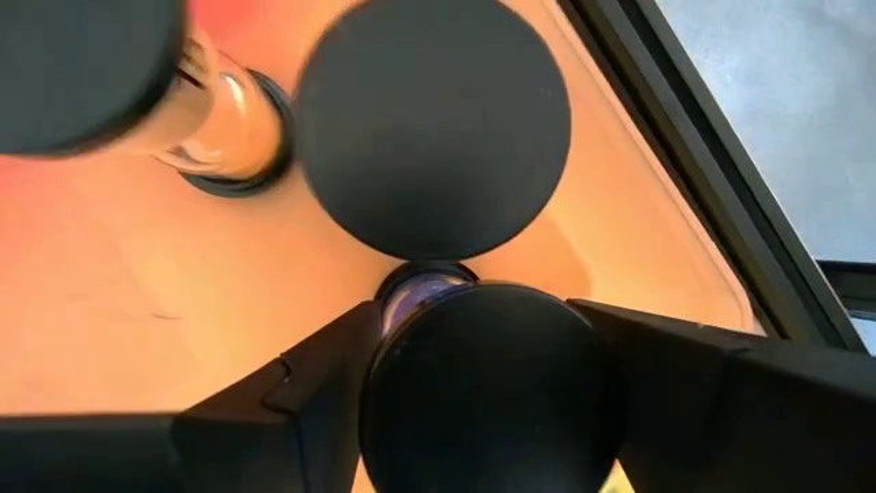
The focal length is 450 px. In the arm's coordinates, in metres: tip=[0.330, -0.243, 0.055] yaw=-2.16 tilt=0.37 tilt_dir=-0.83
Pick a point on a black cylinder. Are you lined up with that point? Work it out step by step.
Black cylinder: pixel (487, 390)
Spot straight below the gripper: (478, 321)
Gap right in the image ≈ -0.004 m
Gap up in the image ≈ -0.008 m
Image right, in the arm's axes = (cos(yaw), sin(yaw)) = (cos(-2.16), sin(-2.16)) = (-0.556, -0.831)
Image up, in the arm's axes = (-sin(yaw), cos(yaw)) = (0.831, -0.556)
Move = gap right × image right + gap up × image up = -0.004 × (-0.556, -0.831) + (-0.008) × (0.831, -0.556) = (-0.004, 0.008) m
Target = tip + move = (0.330, -0.243) + (-0.004, 0.008) = (0.326, -0.235) m
Length of the move = √((-0.004)² + 0.008²) = 0.009 m
Lined up (within 0.02 m)? 0.009 < 0.02, so yes
